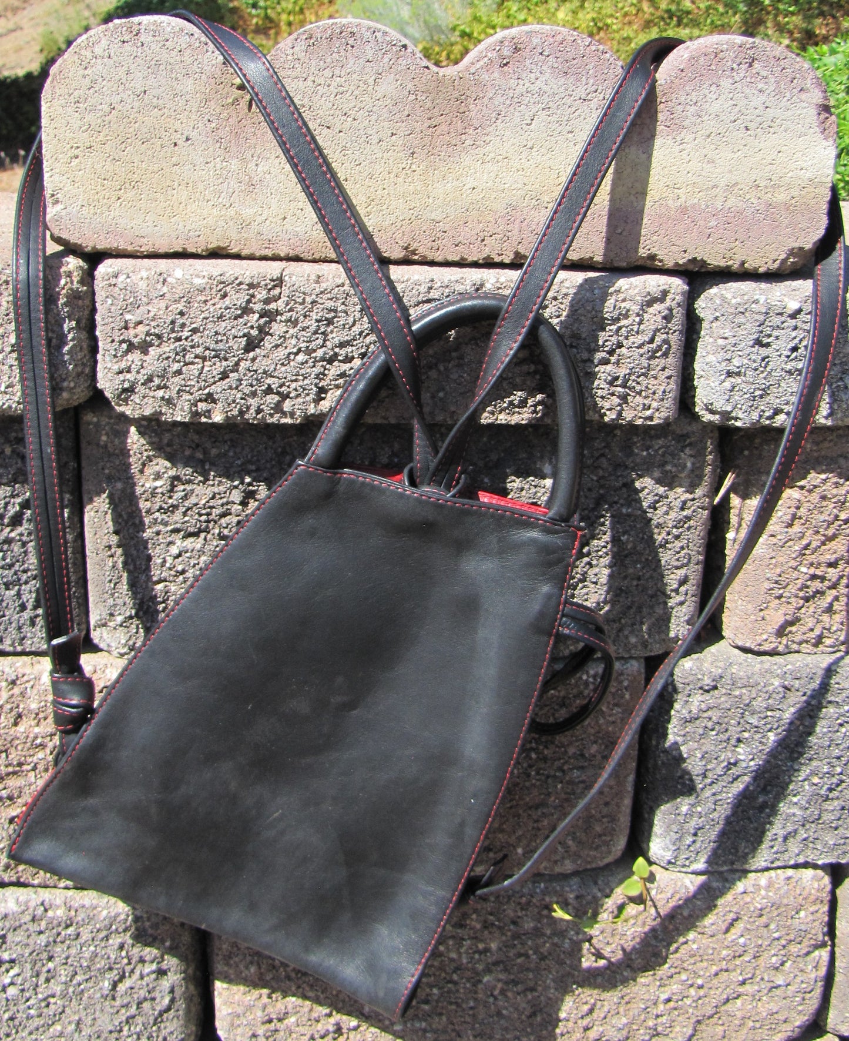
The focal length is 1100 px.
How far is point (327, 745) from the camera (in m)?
0.563
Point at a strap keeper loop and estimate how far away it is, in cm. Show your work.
Pixel: (71, 700)
Edges: (70, 733), (73, 676)
Size in the image = sqrt((73 - 70)^2 + (733 - 676)^2) = 57 px
Physical size: about 3.0 cm
Depth = focal length * physical size / size in the image = 1100 * 3.0 / 57 = 57.9 cm
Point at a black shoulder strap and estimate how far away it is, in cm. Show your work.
Pixel: (333, 218)
Edges: (183, 10), (433, 456)
Size in the image = sqrt((433 - 183)^2 + (456 - 10)^2) = 511 px
Physical size: about 24.5 cm
Depth = focal length * physical size / size in the image = 1100 * 24.5 / 511 = 52.7 cm
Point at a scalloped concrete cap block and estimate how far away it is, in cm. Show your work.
Pixel: (436, 148)
Edges: (49, 136), (829, 160)
Size in the image = sqrt((829 - 49)^2 + (160 - 136)^2) = 780 px
Physical size: about 38.9 cm
Depth = focal length * physical size / size in the image = 1100 * 38.9 / 780 = 54.9 cm
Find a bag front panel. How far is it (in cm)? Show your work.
Pixel: (317, 727)
Edges: (155, 906), (513, 514)
Size in the image = sqrt((513 - 155)^2 + (906 - 514)^2) = 531 px
Physical size: about 26.9 cm
Depth = focal length * physical size / size in the image = 1100 * 26.9 / 531 = 55.7 cm
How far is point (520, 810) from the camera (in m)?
0.643
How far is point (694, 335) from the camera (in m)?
0.579
